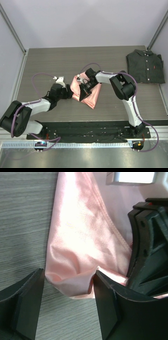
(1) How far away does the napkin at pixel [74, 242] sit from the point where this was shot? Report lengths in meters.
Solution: 0.175
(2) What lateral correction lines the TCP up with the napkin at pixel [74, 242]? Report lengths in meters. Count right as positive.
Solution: 0.008
